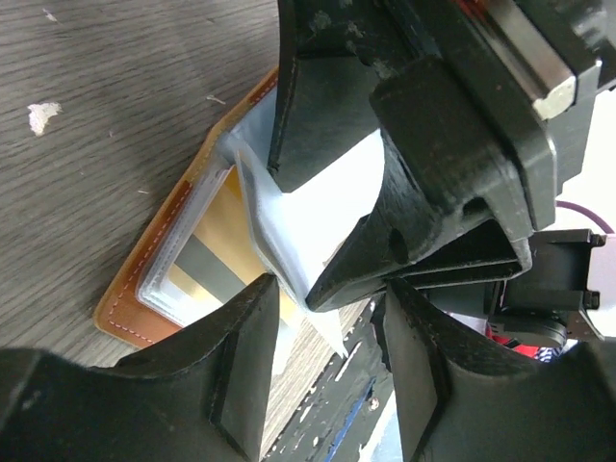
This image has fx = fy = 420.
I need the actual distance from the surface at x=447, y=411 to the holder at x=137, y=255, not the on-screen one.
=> 4.5in.
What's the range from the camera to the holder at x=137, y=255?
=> 5.6in.
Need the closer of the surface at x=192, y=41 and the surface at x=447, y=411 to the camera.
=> The surface at x=447, y=411.
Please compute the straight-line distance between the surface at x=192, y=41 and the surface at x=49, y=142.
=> 2.5in.
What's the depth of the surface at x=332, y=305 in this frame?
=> 6.1in.
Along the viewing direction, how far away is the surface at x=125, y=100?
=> 5.5in.
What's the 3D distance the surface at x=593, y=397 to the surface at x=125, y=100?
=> 5.7in.
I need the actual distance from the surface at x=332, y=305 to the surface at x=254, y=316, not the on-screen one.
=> 2.1in.
